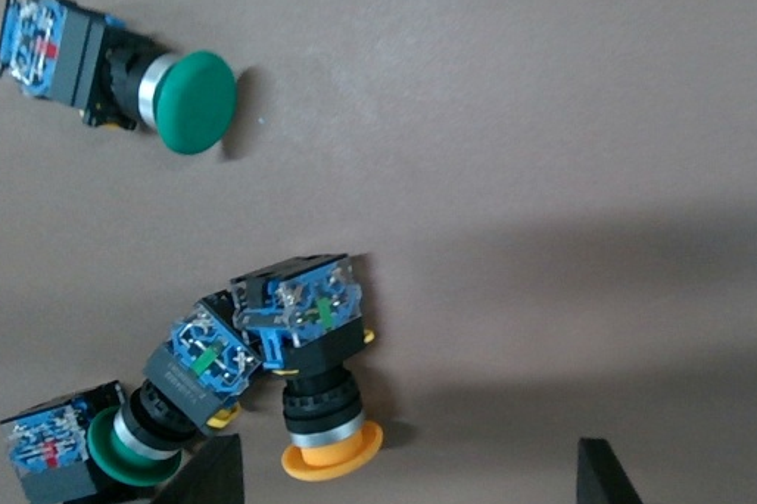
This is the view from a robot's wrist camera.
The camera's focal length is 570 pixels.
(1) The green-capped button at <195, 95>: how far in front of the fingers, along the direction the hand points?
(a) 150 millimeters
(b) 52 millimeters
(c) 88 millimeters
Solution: b
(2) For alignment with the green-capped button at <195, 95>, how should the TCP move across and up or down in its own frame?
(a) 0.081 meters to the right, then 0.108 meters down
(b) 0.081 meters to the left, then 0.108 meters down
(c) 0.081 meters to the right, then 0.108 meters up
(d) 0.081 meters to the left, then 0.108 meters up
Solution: d
